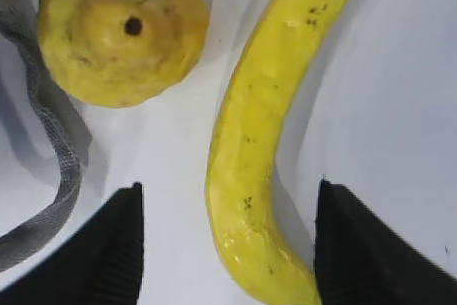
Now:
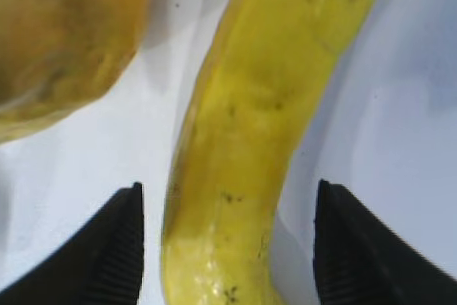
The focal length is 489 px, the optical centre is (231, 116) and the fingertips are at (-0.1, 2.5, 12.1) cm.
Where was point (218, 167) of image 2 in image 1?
[242, 120]
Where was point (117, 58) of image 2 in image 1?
[191, 57]
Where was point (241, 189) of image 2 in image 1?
[255, 134]
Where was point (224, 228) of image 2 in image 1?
[245, 159]
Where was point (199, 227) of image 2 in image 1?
[230, 158]
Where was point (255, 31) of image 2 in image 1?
[263, 44]
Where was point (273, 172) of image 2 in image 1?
[273, 127]
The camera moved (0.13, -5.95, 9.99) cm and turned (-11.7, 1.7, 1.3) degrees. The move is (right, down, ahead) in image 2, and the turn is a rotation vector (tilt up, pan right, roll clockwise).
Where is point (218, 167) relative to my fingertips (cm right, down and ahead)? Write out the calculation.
Same point in image 1: (242, 120)
Lens distortion: small
Corrected for the turn = (242, 120) rotated by (11.7, -1.7, -1.3) degrees = (226, 19)
Disparity in y = 19 - 167 = -148 px
Pixels from centre = 19 - 116 = -97 px
Depth = (focal length * move down - pixels from centre * move ahead) / disparity = (489 * (-5.95) - (-97) * 9.99) / (-148) = (-2909.55 - (-969.03)) / (-148) = -1940.52 / (-148) = 13.1 cm
Right of the camera = (x - centre x) * depth / focal length = (218 - 231) * 13.1 / 489 = -0.3 cm
Down from the camera = (y - centre y) * depth / focal length = (167 - 116) * 13.1 / 489 = 1.4 cm
Offset = (right, down, depth) - fingertips = (-0.3, 1.4, 13.1) - (-0.1, 2.5, 12.1) = (-0.2, -1.1, 1.0) cm
Would closing now pinch that exact spot? maybe
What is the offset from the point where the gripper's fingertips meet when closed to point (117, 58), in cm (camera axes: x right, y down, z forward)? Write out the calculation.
Same point in image 1: (191, 57)
Lens distortion: small
Corrected for the turn = (191, 57) rotated by (11.7, -1.7, -1.3) degrees = (171, -48)
Disparity in y = -48 - 58 = -106 px
Pixels from centre = -48 - 116 = -164 px
Depth = (focal length * move down - pixels from centre * move ahead) / disparity = (489 * (-5.95) - (-164) * 9.99) / (-106) = (-2909.55 - (-1638.36)) / (-106) = -1271.19 / (-106) = 12.0 cm
Right of the camera = (x - centre x) * depth / focal length = (117 - 231) * 12.0 / 489 = -2.8 cm
Down from the camera = (y - centre y) * depth / focal length = (58 - 116) * 12.0 / 489 = -1.4 cm
Offset = (right, down, depth) - fingertips = (-2.8, -1.4, 12.0) - (-0.1, 2.5, 12.1) = (-2.7, -3.9, -0.1) cm
Would closing now pinch that exact spot? no
